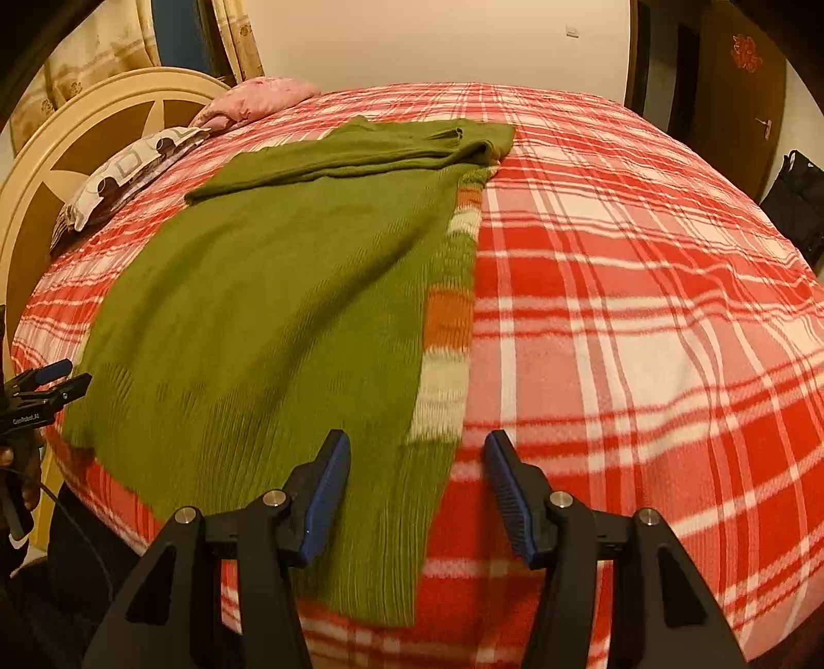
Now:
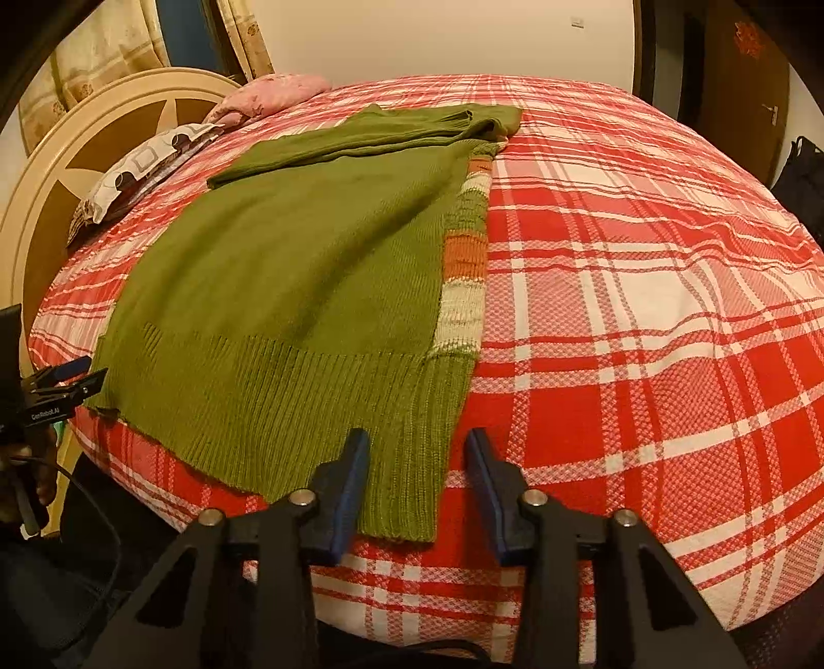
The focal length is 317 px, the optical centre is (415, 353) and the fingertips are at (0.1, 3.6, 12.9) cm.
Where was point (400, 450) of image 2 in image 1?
[376, 542]
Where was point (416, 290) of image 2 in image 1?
[395, 358]
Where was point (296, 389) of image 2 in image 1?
[267, 467]
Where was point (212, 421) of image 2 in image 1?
[186, 487]
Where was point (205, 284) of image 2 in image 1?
[176, 327]
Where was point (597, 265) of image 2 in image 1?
[594, 328]
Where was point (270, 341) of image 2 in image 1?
[239, 410]
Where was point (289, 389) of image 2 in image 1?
[260, 466]
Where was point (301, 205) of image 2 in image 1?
[278, 237]
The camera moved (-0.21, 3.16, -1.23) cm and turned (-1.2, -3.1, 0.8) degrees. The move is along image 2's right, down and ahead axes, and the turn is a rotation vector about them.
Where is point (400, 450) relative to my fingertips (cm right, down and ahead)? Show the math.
Same point in image 1: (376, 542)
Lens distortion: too large to triangulate
Depth by eye ~ 11.9 cm
Right of the camera ~ -0.6 cm
Down from the camera ~ 3.8 cm
From the fingertips = (right, down, depth) - fingertips = (-0.6, 3.8, 11.9) - (0.1, 3.6, 12.9) = (-0.7, 0.2, -1.0) cm
Between the fingers? yes
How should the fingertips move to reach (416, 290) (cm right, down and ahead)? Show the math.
Same point in image 1: (395, 358)
Lens distortion: small
Corrected for the turn = (395, 358) rotated by (1.2, 3.1, -0.8) degrees = (412, 352)
Parallax in y = 352 - 290 = 62 px
Pixels from centre = 352 - 353 = -1 px
Depth = (focal length * move down - pixels from centre * move ahead) / parallax = (317 * 3.16 - (-1) * (-1.23)) / 62 = (1001.72 - 1.23) / 62 = 1000.49 / 62 = 16.1 cm
Right of the camera = (x - centre x) * depth / focal length = (416 - 415) * 16.1 / 317 = 0.1 cm
Down from the camera = (y - centre y) * depth / focal length = (290 - 353) * 16.1 / 317 = -3.2 cm
From the fingertips = (right, down, depth) - fingertips = (0.1, -3.2, 16.1) - (0.1, 3.6, 12.9) = (0.0, -6.8, 3.2) cm
Between the fingers? no
